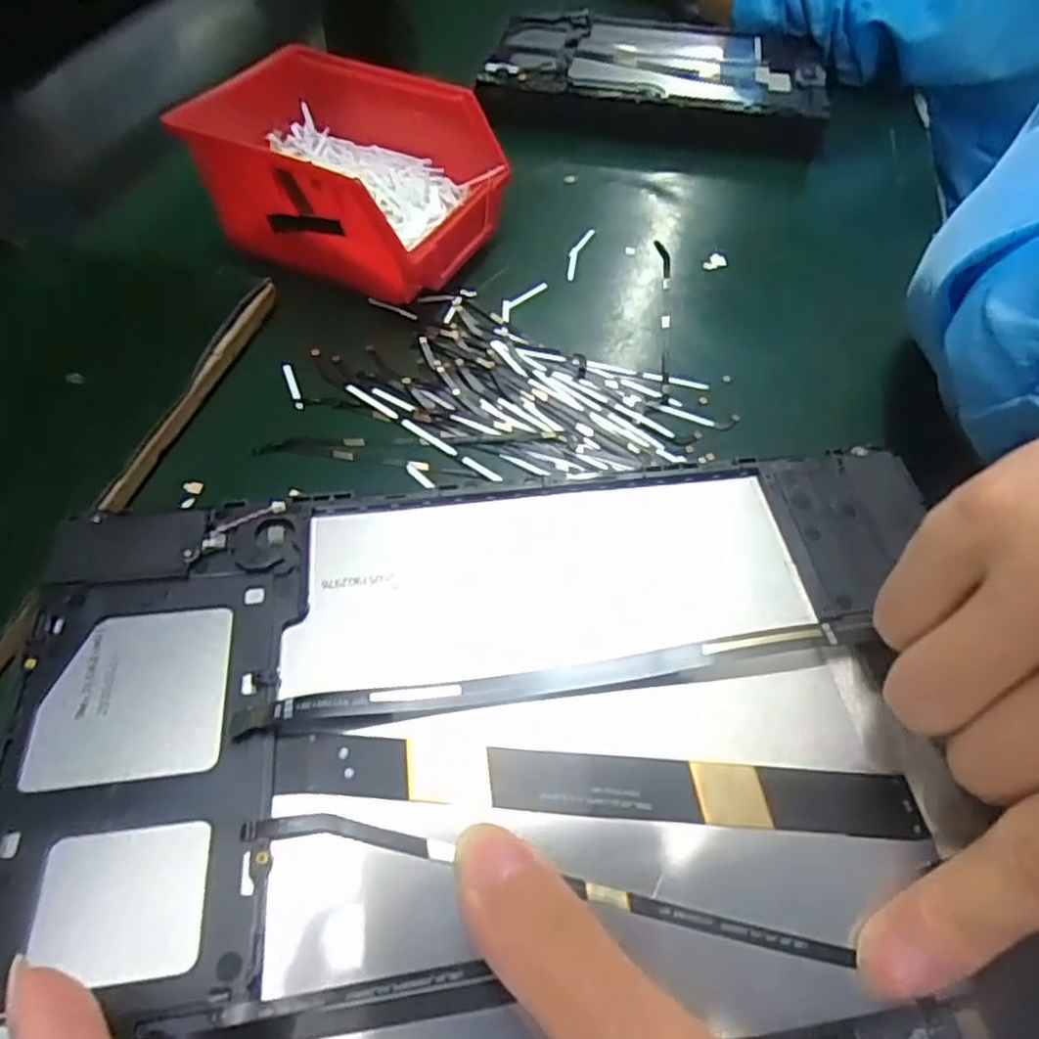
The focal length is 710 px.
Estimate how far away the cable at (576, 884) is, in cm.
14.7
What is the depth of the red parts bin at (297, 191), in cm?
38.6
